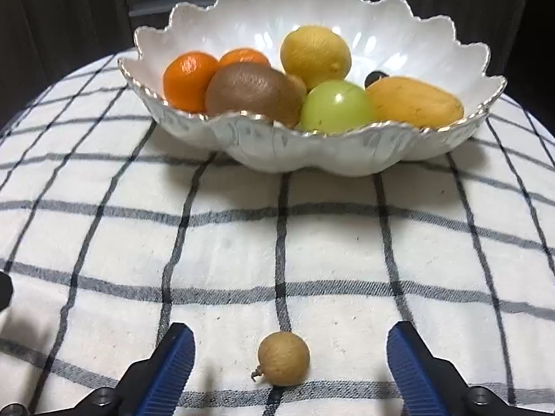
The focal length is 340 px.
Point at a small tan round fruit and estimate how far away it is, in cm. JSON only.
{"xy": [283, 353], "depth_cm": 13.4}
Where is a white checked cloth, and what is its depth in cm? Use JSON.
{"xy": [122, 233], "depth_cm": 19.2}
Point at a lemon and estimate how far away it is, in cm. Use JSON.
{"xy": [313, 54], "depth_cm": 23.2}
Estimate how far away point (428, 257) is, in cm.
18.6
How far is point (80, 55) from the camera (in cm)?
79.8
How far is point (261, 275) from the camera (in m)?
0.179
